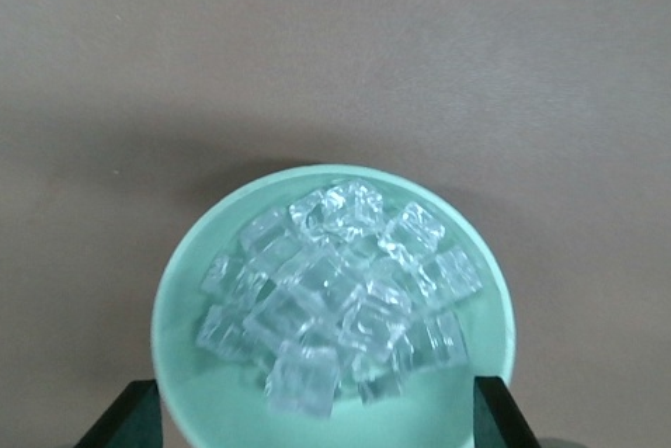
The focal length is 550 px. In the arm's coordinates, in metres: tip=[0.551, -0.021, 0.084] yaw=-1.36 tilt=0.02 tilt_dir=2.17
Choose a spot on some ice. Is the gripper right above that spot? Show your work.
Ice: pixel (337, 298)
Where the gripper would land: (327, 320)
Offset right in the picture ≈ 0.004 m
Offset up in the picture ≈ 0.009 m
Picture right, in the arm's axes = (cos(yaw), sin(yaw)) = (cos(-1.36), sin(-1.36)) = (0.209, -0.978)
Picture up, in the arm's axes = (-sin(yaw), cos(yaw)) = (0.978, 0.209)
Move = offset right * picture right + offset up * picture up = 0.004 * (0.209, -0.978) + 0.009 * (0.978, 0.209) = (0.010, -0.002) m
Target = tip + move = (0.551, -0.021) + (0.010, -0.002) = (0.561, -0.023) m
Distance to move = sqrt(0.010^2 + (-0.002)^2) = 0.010 m
Lined up (within 0.02 m)? 0.010 < 0.02, so yes
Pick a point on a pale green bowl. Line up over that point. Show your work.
Pale green bowl: pixel (222, 414)
Where the gripper would land: (327, 320)
Offset right in the picture ≈ -0.042 m
Offset up in the picture ≈ -0.036 m
Picture right, in the arm's axes = (cos(yaw), sin(yaw)) = (cos(-1.36), sin(-1.36)) = (0.209, -0.978)
Picture up, in the arm's axes = (-sin(yaw), cos(yaw)) = (0.978, 0.209)
Move = offset right * picture right + offset up * picture up = -0.042 * (0.209, -0.978) + (-0.036) * (0.978, 0.209) = (-0.044, 0.034) m
Target = tip + move = (0.551, -0.021) + (-0.044, 0.034) = (0.507, 0.013) m
Distance to move = sqrt((-0.044)^2 + 0.034^2) = 0.056 m
Lined up before moving (within 0.02 m)? 0.056 >= 0.02, so no
